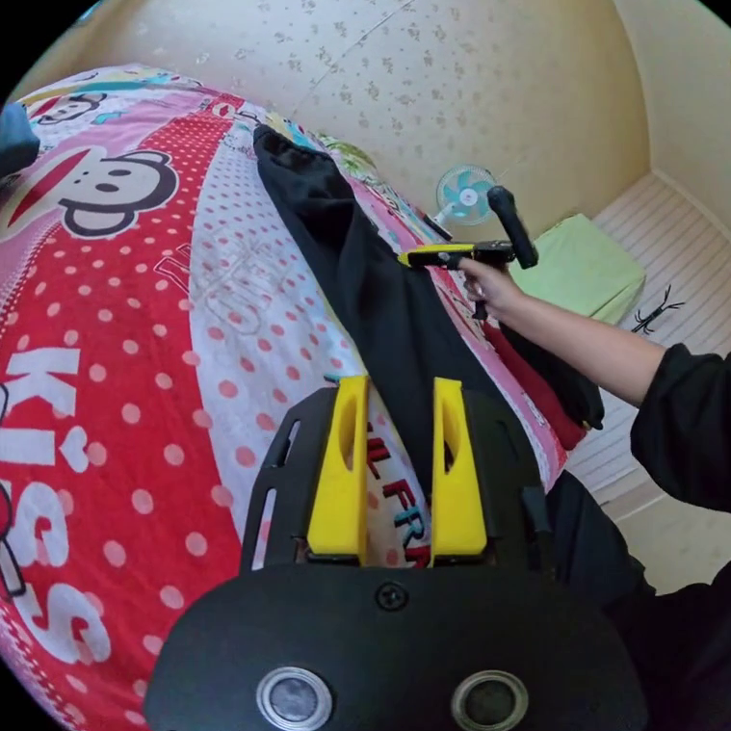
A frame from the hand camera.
The distance from the camera to the spot at pixel column 409, row 477 comes out to 0.17 metres.
The spot at pixel column 220, row 481 has a depth from the camera of 0.09 metres.
The distance from the camera to the spot at pixel column 607, row 227 comes out to 1.71 metres.
The camera sees the spot at pixel column 331, row 532 at a depth of 0.06 metres.
From where the picture was taken, the spot at pixel column 530, row 277 is about 1.94 metres away.
The spot at pixel column 409, row 477 and the spot at pixel column 464, row 208 are 1.67 metres apart.
The camera sees the spot at pixel column 253, row 385 at a depth of 0.13 metres.
The camera sees the spot at pixel column 464, row 208 at a depth of 1.39 metres.
